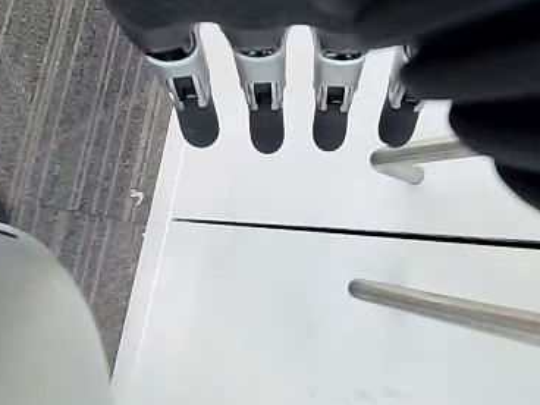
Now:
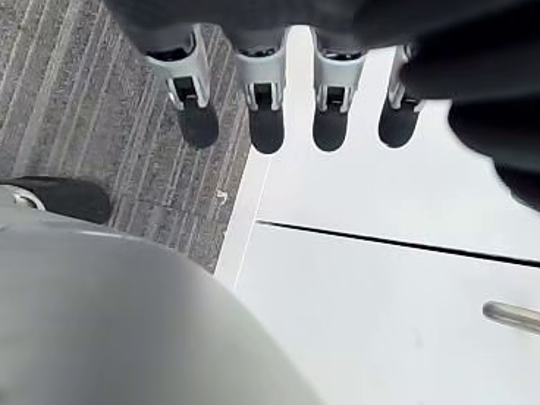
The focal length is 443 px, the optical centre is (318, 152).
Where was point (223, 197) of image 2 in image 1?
[139, 196]
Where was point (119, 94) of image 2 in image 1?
[7, 92]
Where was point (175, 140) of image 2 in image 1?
[77, 138]
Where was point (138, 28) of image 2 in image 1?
on the gripper
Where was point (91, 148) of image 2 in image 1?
out of view
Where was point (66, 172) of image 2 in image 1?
out of view
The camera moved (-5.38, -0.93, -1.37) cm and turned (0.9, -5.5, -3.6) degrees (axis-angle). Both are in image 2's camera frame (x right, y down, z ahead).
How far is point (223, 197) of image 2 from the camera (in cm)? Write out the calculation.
In image 1: (139, 196)
Lens distortion: small
With the camera's turn undone = (139, 196) rotated by (-0.9, 5.5, 3.6) degrees = (184, 192)
Shift in x = 184 - 223 = -39 px
Pixels from centre = 184 - 318 = -134 px
Depth = (focal length · move right - pixels from centre · move ahead) / shift = (443 · (-5.38) - (-134) · (-1.37)) / (-39) = (-2383.34 - 183.58) / (-39) = -2566.92 / (-39) = 65.8 cm
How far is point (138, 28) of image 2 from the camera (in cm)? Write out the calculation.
In image 1: it moves with the camera, so can't triangulate
Estimated depth ≈ 9.8 cm
